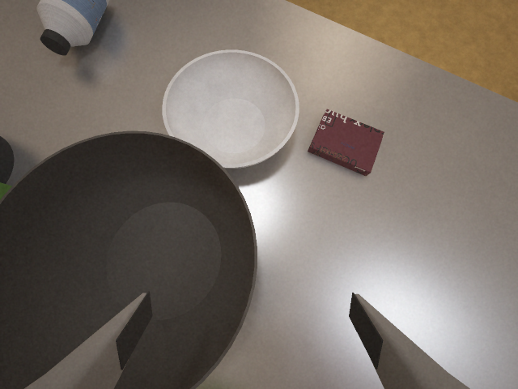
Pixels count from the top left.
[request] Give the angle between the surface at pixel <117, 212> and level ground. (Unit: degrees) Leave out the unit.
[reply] 47
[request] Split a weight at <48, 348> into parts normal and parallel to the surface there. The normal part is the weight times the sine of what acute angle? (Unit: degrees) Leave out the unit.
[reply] 16
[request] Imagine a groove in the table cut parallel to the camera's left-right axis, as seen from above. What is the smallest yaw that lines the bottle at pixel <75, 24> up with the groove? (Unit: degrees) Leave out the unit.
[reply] 80
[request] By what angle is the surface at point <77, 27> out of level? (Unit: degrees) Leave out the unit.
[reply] 80
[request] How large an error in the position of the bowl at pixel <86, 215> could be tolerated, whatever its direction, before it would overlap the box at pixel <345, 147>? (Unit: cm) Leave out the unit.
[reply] 13.6
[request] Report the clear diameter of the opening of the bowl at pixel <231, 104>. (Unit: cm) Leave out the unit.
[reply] 16.2
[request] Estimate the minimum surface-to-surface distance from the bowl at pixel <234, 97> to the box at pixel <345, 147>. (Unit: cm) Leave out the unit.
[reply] 3.8
